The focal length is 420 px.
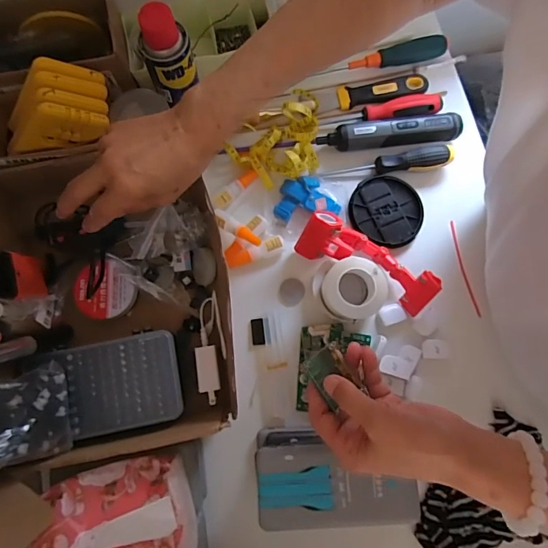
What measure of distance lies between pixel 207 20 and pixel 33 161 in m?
0.290

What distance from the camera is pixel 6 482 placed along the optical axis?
0.376 meters

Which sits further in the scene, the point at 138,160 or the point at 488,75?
the point at 488,75

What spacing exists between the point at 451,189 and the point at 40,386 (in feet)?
1.650

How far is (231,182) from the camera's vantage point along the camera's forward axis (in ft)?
1.689

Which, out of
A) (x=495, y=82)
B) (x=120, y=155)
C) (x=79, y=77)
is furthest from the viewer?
(x=495, y=82)

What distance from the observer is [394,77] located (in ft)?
1.793

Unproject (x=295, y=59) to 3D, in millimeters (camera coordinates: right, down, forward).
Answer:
(17, -171, 320)

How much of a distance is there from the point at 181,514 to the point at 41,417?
152 millimetres

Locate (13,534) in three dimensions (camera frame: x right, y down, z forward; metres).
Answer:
(-0.198, 0.196, 0.329)

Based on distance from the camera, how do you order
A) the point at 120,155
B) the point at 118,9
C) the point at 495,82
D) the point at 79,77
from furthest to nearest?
the point at 495,82
the point at 118,9
the point at 79,77
the point at 120,155

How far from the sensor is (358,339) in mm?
488

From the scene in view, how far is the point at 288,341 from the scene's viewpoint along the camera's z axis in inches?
19.40

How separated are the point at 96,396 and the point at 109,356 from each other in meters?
0.041

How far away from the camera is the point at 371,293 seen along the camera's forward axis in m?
0.449

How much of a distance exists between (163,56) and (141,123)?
11.6cm

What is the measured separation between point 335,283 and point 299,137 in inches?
7.21

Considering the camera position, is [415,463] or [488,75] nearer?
[415,463]

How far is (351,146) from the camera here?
51.4 centimetres

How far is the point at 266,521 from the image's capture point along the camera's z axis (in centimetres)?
39.1

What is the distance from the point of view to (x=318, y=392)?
373 mm

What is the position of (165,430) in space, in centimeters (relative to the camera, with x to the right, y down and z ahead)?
(-10.8, 15.3, 42.4)

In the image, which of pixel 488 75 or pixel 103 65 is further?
pixel 488 75
